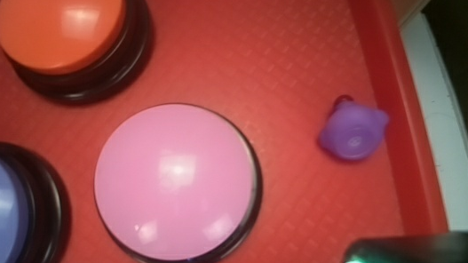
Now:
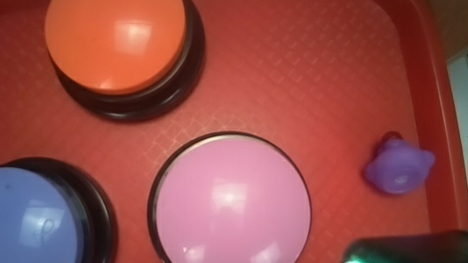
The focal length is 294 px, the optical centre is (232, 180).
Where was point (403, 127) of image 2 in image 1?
[358, 92]
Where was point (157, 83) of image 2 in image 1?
[100, 61]
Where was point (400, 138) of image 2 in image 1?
[351, 99]
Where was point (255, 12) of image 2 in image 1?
out of view
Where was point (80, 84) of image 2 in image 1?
[29, 68]
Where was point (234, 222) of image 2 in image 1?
[173, 187]
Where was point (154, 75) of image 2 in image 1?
[93, 52]
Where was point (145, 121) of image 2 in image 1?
[96, 103]
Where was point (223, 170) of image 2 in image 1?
[161, 136]
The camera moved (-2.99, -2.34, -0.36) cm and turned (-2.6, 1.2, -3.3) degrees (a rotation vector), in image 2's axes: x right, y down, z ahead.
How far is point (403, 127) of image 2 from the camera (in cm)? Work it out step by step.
Same point in image 1: (358, 92)
Lens distortion: too large to triangulate
Depth by eye ≈ 17.9 cm
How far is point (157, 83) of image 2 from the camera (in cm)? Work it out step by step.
Same point in image 1: (100, 61)
Lens distortion: small
Without the rotation = (100, 61) rotated by (2.6, -1.2, 3.3) degrees = (97, 36)
Shift in x = 97 - 157 = -60 px
Pixels from centre = 97 - 232 = -135 px
Depth = (focal length × move right - pixels from centre × move ahead) / shift = (294 × (-2.99) - (-135) × (-0.36)) / (-60) = (-879.06 - 48.6) / (-60) = -927.66 / (-60) = 15.5 cm
